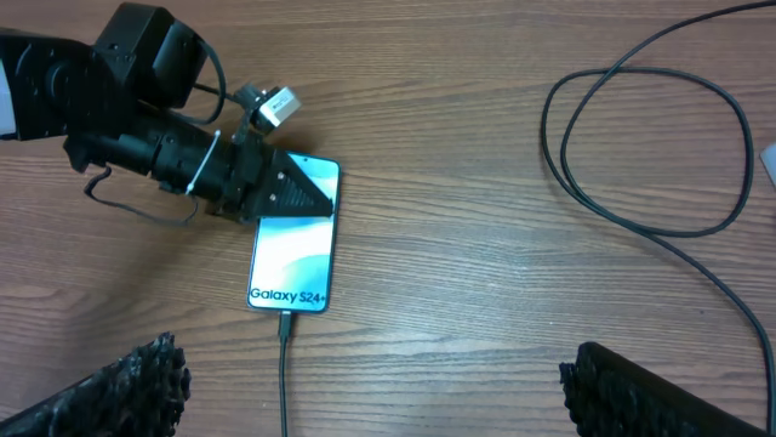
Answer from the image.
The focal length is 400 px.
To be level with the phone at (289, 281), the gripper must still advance 0.25 m.
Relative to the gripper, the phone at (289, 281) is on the left.
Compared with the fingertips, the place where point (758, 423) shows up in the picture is lower.
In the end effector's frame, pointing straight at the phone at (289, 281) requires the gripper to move down.
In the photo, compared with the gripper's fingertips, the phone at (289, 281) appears higher.
